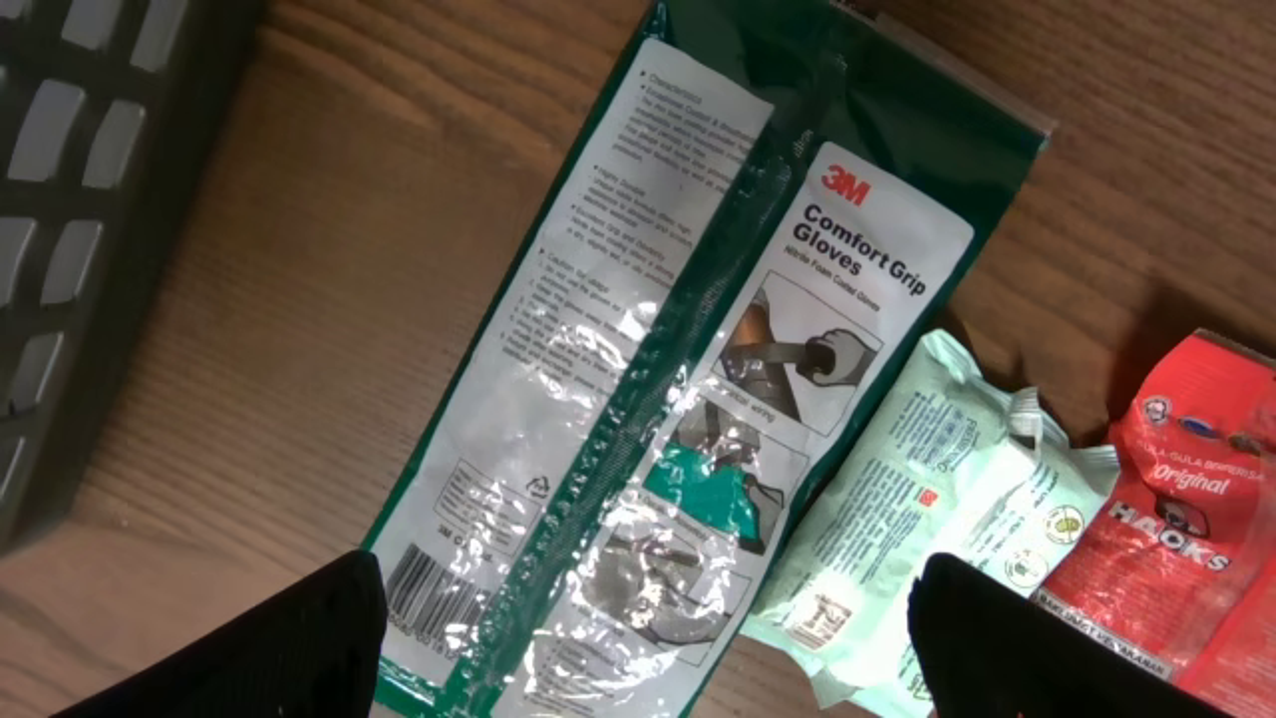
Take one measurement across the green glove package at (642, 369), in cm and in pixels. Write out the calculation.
Real size ≈ 12.8 cm
Edges: (504, 283), (819, 480)
Size in pixels = √((819 - 504)² + (480 - 283)²) = 372 px
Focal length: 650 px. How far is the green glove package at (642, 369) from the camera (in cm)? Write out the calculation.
Depth = focal length × real size / size in pixels = 650 × 12.8 / 372 = 22.4 cm
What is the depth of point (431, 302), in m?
0.237
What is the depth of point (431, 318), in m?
0.238
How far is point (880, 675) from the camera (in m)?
0.226
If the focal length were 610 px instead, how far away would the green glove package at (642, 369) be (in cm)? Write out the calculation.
Depth = focal length × real size / size in pixels = 610 × 12.8 / 372 = 21.0 cm
